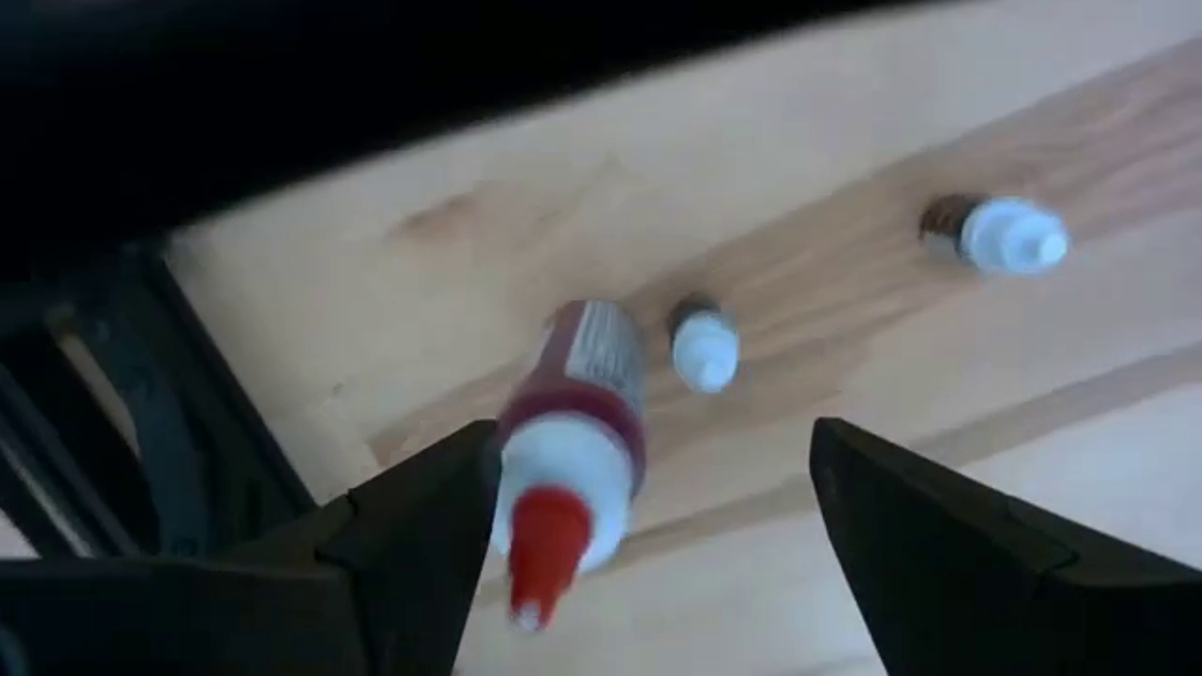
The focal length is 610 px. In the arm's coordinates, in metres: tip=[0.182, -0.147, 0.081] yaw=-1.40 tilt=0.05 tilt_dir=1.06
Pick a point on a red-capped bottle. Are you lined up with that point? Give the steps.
Red-capped bottle: pixel (570, 434)
Where the gripper would land: (648, 310)
Error right in the picture ≈ -0.018 m
Error up in the picture ≈ -0.002 m
Picture right, in the arm's axes = (cos(yaw), sin(yaw)) = (cos(-1.40), sin(-1.40)) = (0.170, -0.985)
Picture up, in the arm's axes = (-sin(yaw), cos(yaw)) = (0.985, 0.170)
Move = error right × picture right + error up × picture up = -0.018 × (0.170, -0.985) + (-0.002) × (0.985, 0.170) = (-0.005, 0.017) m
Target = tip + move = (0.182, -0.147) + (-0.005, 0.017) = (0.177, -0.130) m
Distance to move = √((-0.005)² + 0.017²) = 0.018 m
Lined up (within 0.02 m)? 0.018 < 0.02, so yes
